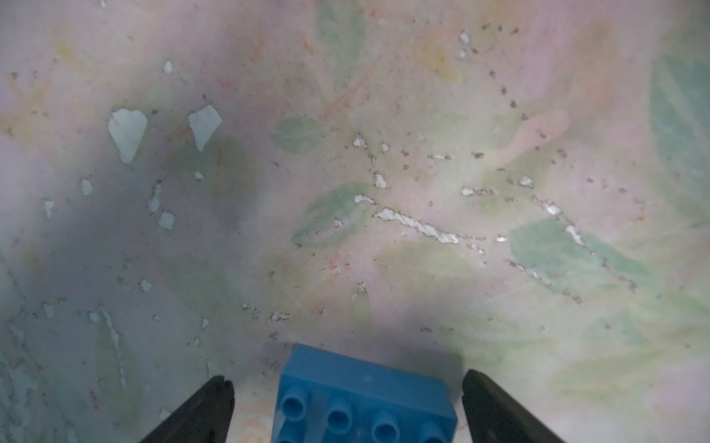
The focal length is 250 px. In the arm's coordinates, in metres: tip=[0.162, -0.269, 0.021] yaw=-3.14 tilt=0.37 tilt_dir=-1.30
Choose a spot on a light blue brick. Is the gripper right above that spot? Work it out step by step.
Light blue brick: at (365, 399)
Going straight down, the gripper lands at: (347, 378)
Error right in the picture: about 0.007 m
Error up in the picture: about -0.001 m
Picture right, in the arm's axes = (cos(yaw), sin(yaw)) = (cos(-3.14), sin(-3.14)) = (-1.000, -0.002)
Picture up, in the arm's axes = (-sin(yaw), cos(yaw)) = (0.002, -1.000)
Move = error right * picture right + error up * picture up = 0.007 * (-1.000, -0.002) + (-0.001) * (0.002, -1.000) = (-0.007, 0.001) m
Target = tip + move = (0.162, -0.269) + (-0.007, 0.001) = (0.155, -0.268) m
Length of the move = sqrt((-0.007)^2 + 0.001^2) = 0.007 m
Lined up (within 0.02 m)? 0.007 < 0.02, so yes
